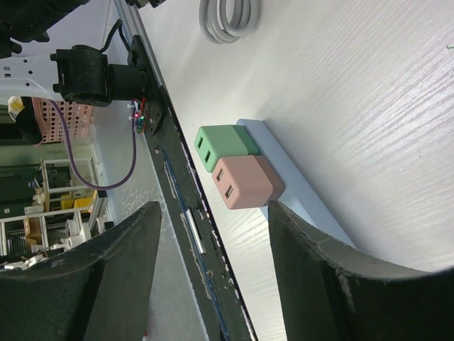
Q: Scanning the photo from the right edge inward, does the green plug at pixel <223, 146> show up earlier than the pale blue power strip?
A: No
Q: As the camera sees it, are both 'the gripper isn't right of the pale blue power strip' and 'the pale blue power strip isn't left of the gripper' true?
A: Yes
